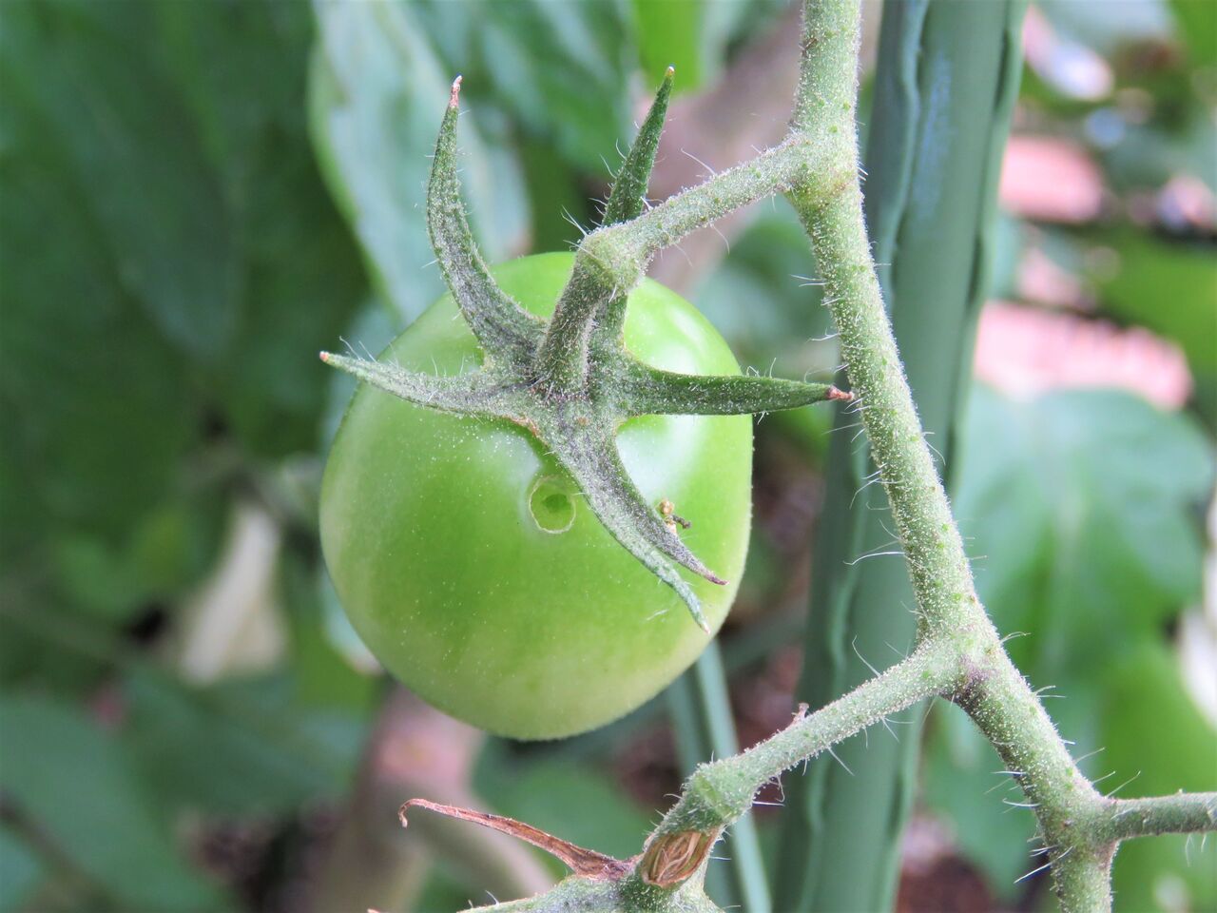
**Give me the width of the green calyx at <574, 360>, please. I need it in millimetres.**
32 mm

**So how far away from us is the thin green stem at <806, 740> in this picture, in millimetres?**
104 mm

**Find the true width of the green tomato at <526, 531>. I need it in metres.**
0.029 m

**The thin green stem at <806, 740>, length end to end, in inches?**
0.8 in

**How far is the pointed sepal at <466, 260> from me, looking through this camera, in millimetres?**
114 mm

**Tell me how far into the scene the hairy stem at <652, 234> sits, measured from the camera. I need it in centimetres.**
10.5 cm

